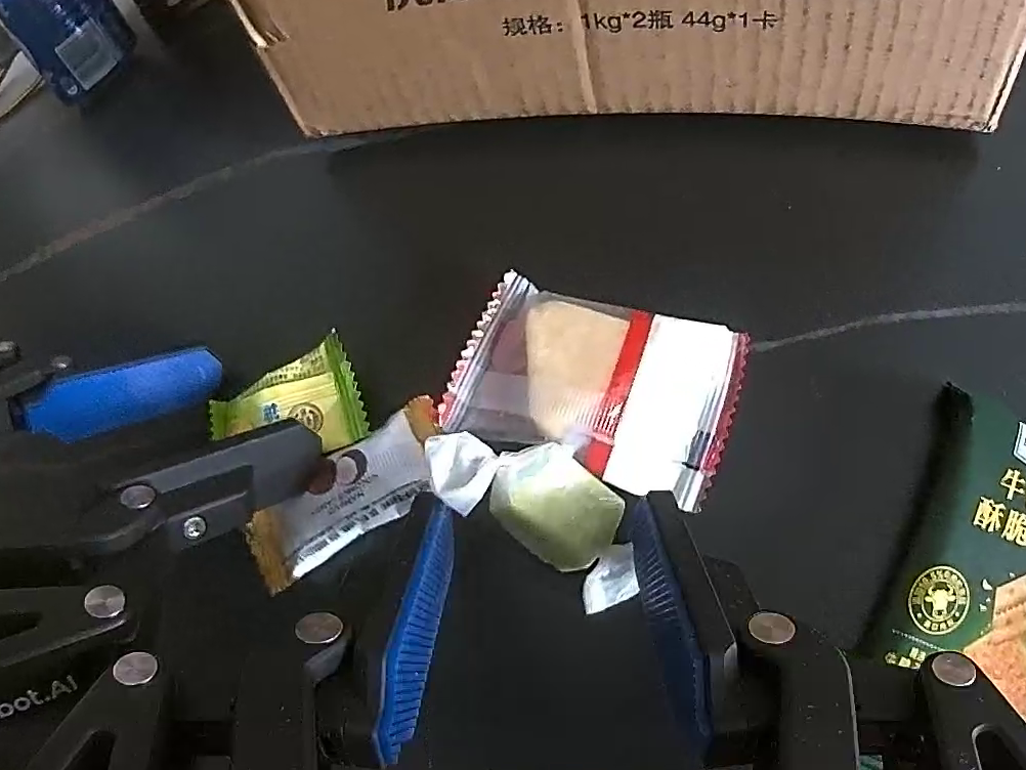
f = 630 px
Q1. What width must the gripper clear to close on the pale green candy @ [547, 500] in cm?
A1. 2.8 centimetres

